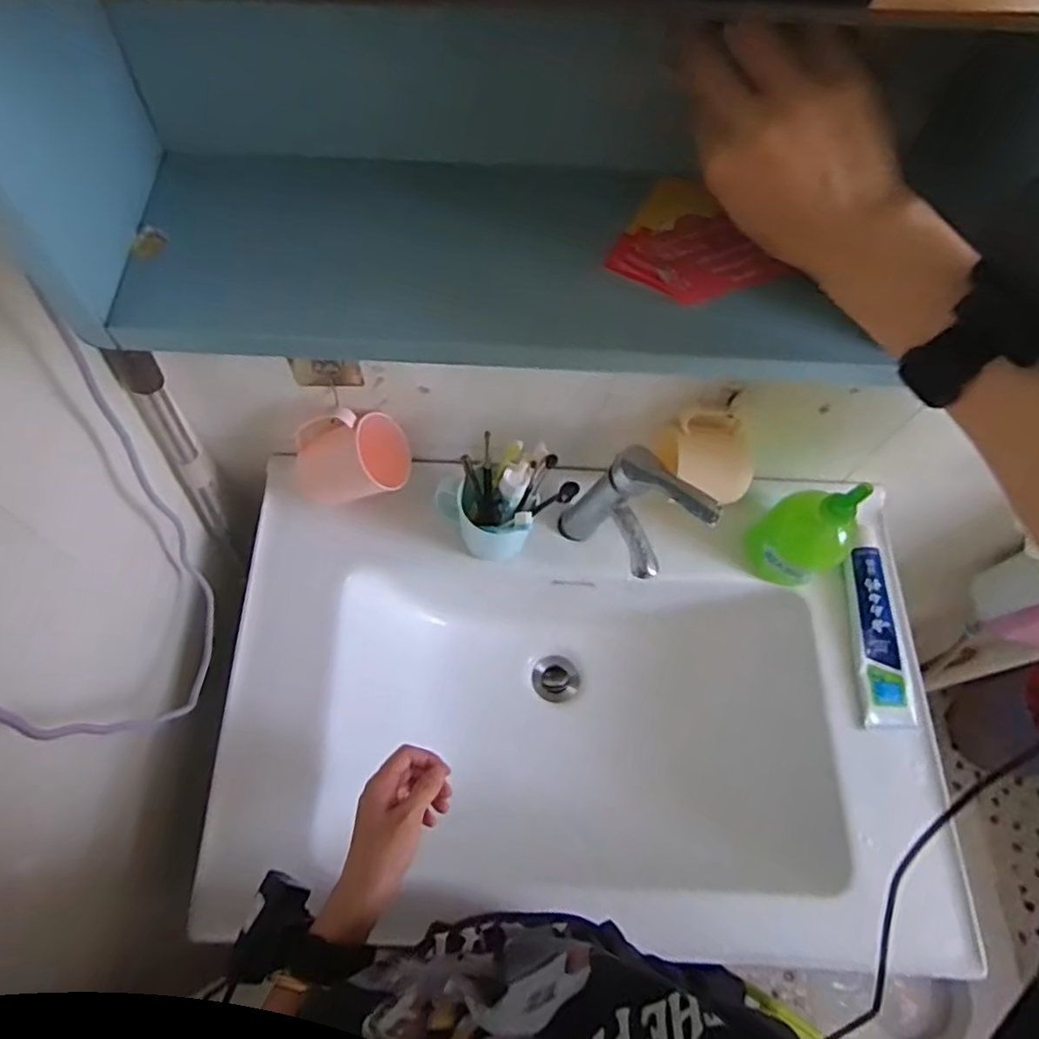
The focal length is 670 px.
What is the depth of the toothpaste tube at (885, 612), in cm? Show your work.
Edge pixels: (861, 524), (891, 727)
Physical size ~ 21.6 cm
Size in pixels = sqrt((891 - 861)**2 + (727 - 524)**2) = 205 px
Distance from the camera = focal length * physical size / size in pixels = 670 * 21.6 / 205 = 70.6 cm
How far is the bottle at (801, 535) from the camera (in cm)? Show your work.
Edge pixels: (744, 553), (874, 488)
Physical size ~ 14.7 cm
Size in pixels = sqrt((874 - 744)**2 + (553 - 488)**2) = 145 px
Distance from the camera = focal length * physical size / size in pixels = 670 * 14.7 / 145 = 67.9 cm
